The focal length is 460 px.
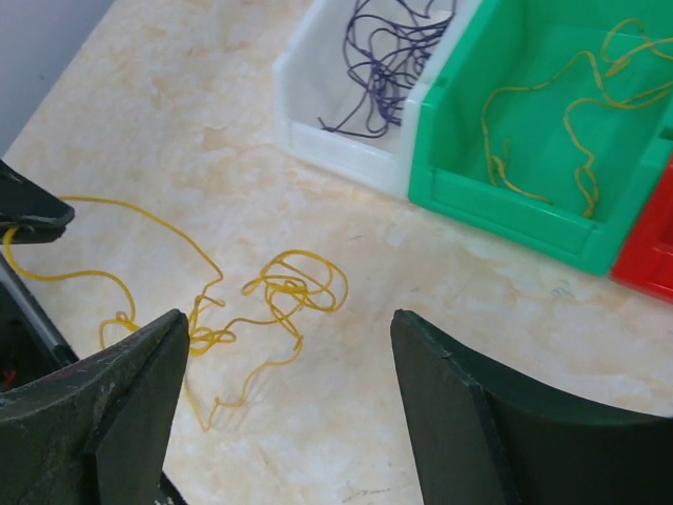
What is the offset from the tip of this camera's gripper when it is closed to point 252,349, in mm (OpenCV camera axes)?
(-49, 53, 194)

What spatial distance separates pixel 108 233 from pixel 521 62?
398 millimetres

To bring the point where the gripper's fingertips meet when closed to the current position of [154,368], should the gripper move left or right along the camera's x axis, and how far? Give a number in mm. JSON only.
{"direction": "left", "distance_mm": 31}

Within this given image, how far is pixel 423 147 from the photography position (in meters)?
0.28

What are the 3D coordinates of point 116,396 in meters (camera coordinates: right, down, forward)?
(-0.044, 0.029, 0.088)

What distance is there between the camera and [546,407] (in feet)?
0.24

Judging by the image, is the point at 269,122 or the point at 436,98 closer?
the point at 436,98

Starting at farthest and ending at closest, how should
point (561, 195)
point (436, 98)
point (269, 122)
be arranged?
point (269, 122)
point (561, 195)
point (436, 98)

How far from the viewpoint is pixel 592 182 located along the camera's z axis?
0.953 feet

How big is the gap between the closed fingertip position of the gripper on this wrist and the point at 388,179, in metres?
0.18

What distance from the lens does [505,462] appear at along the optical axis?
0.07 m

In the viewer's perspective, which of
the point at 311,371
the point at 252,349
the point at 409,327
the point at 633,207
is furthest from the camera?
the point at 252,349

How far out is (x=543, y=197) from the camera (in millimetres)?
297

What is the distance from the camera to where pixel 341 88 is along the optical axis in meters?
0.37

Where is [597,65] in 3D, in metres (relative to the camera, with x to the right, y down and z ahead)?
(0.174, -0.125, 0.314)

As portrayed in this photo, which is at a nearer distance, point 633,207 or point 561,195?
point 633,207

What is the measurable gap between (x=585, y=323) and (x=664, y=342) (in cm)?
3.7

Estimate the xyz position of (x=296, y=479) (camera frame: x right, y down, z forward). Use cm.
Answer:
(-2.7, 15.1, 29.9)

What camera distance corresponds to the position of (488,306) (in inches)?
11.47

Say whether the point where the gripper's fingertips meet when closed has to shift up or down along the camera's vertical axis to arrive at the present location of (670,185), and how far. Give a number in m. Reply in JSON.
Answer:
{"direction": "up", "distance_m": 0.051}

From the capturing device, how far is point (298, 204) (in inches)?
14.62

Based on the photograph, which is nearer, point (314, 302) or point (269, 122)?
point (314, 302)

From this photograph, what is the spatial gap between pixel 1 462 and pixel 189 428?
1.040 feet

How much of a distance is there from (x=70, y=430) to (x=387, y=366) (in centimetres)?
24.9

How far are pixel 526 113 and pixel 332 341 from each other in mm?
207

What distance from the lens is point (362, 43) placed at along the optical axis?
36.5 centimetres

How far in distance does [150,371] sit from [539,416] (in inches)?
3.35
